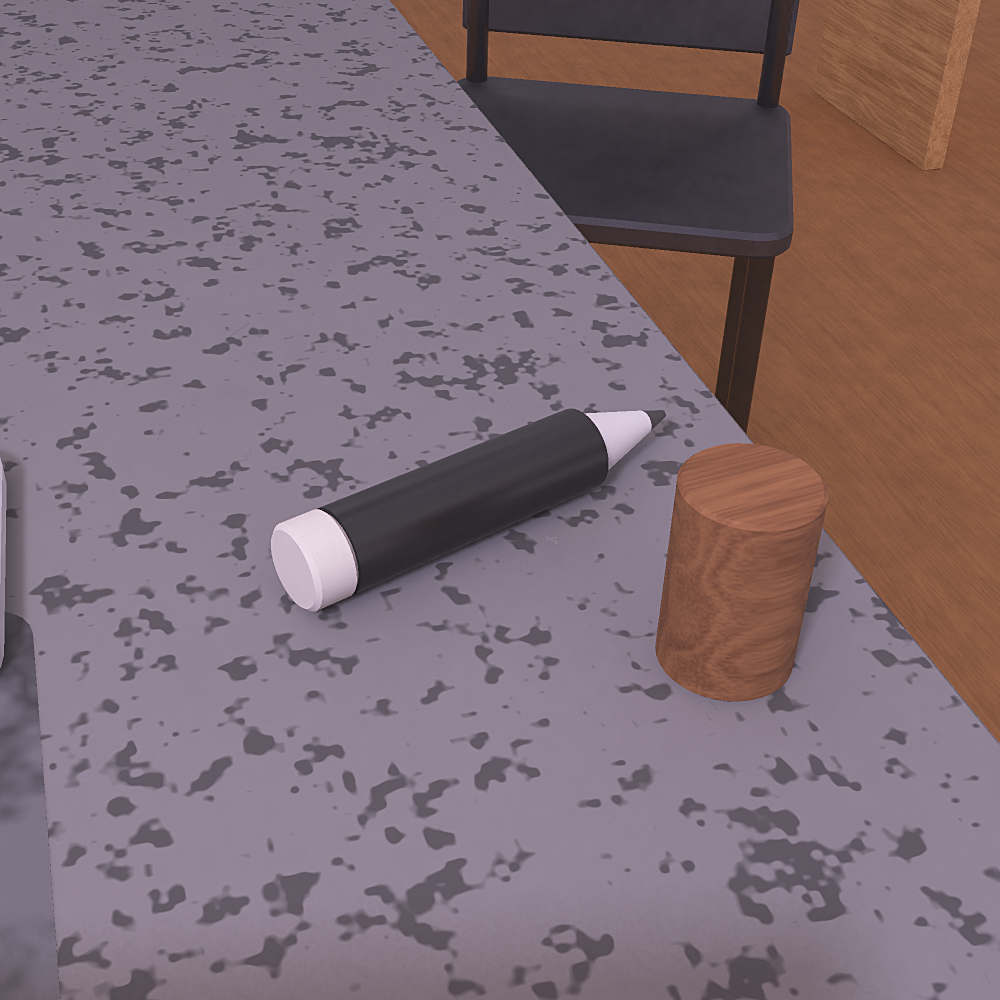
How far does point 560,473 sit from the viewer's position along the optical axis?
0.292 m

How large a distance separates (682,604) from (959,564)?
1637mm

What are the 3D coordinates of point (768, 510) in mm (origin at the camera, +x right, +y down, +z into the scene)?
(45, 2, 236)

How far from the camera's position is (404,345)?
358mm

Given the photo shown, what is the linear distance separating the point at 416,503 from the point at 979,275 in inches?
93.55

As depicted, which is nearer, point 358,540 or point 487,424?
point 358,540

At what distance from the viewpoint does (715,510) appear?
23.6 centimetres

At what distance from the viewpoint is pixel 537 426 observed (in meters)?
0.296

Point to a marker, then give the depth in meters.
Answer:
[449,503], 0.278 meters

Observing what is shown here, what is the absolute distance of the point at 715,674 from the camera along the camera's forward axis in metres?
0.253

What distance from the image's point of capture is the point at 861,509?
1879 millimetres

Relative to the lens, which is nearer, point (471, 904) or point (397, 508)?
point (471, 904)

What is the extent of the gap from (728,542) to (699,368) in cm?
196.0

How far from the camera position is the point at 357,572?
0.268 meters

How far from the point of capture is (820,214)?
2642mm

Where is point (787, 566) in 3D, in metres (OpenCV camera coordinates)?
(0.049, 0.011, 0.239)

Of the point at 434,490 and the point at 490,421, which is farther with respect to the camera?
the point at 490,421

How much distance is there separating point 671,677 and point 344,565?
6.5 cm
